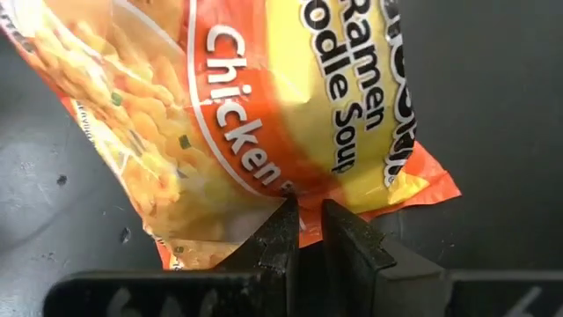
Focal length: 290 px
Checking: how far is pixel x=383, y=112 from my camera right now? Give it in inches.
Roughly 3.2 in.
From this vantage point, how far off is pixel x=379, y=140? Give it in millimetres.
Roughly 88 mm.
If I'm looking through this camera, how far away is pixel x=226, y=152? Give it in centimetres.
Roughly 7.8 cm.
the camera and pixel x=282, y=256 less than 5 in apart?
Yes.
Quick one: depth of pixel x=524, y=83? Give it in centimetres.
Roughly 12.2 cm.
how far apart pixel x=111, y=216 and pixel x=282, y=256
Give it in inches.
Roughly 4.1 in.
